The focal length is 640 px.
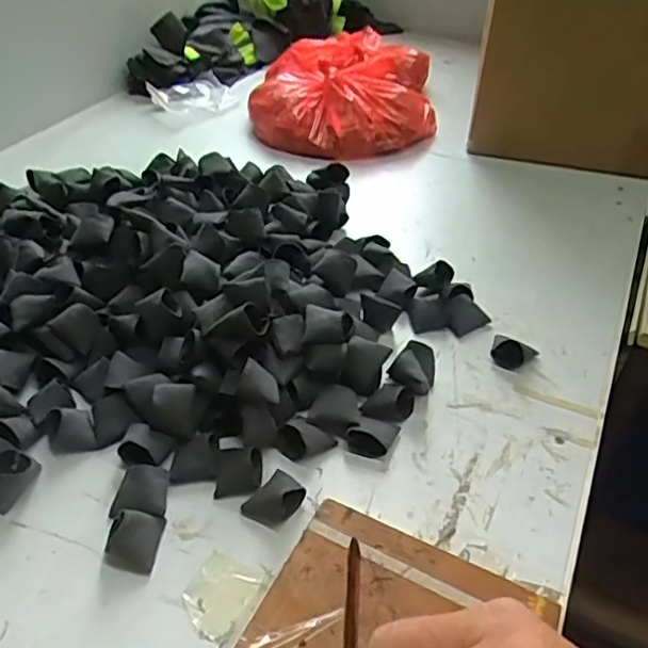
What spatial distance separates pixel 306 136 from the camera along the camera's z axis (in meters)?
0.96

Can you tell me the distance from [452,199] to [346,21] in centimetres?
70.8

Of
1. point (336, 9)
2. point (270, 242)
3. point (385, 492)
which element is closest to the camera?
point (385, 492)

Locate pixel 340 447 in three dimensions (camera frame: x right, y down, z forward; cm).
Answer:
(1.4, 10.3, 53.6)

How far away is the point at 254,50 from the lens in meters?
1.21

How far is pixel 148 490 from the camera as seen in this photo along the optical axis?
481 mm

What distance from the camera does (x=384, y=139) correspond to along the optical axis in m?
0.95

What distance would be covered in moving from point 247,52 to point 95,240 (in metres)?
0.71

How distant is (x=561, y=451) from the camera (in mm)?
542

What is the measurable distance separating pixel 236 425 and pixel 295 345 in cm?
8.7

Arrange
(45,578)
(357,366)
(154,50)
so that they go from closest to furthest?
(45,578) < (357,366) < (154,50)

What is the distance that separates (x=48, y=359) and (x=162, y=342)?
4.04 inches

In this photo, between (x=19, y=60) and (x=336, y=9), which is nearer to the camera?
(x=19, y=60)

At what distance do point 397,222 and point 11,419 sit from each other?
19.86 inches

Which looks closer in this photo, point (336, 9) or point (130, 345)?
point (130, 345)

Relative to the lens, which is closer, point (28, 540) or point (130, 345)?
point (28, 540)

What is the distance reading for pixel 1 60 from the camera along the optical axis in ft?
3.58

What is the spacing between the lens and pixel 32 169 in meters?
0.86

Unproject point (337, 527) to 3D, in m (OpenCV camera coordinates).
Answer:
(0.010, 0.149, 0.470)

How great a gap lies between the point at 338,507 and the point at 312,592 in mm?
67

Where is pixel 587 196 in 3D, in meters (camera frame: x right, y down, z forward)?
(0.363, -0.175, 0.879)

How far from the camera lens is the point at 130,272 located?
643 mm

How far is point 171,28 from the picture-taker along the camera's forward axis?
111.8 centimetres
